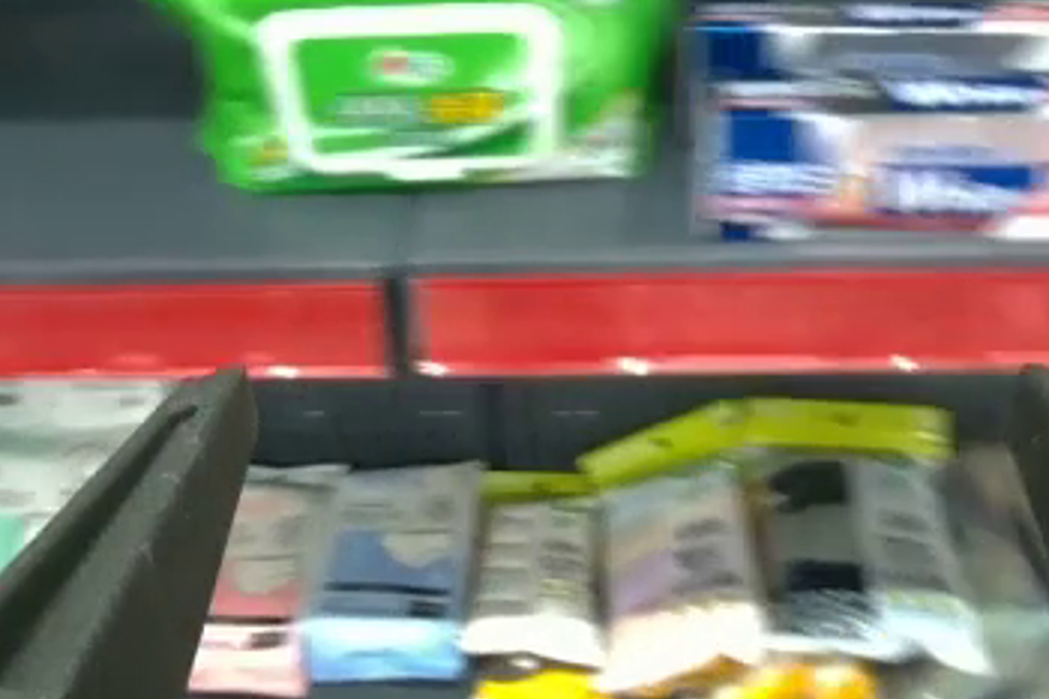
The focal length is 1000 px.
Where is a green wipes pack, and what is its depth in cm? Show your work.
Pixel: (436, 43)
Opposite edges: (205, 56), (666, 37)
Size in pixels = √((666 − 205)² + (56 − 37)²) = 461 px
True size ≈ 18.8 cm
Depth = focal length × true size / size in pixels = 1000 × 18.8 / 461 = 40.8 cm
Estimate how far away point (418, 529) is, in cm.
77.3
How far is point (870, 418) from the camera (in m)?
0.767
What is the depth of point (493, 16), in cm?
38.7
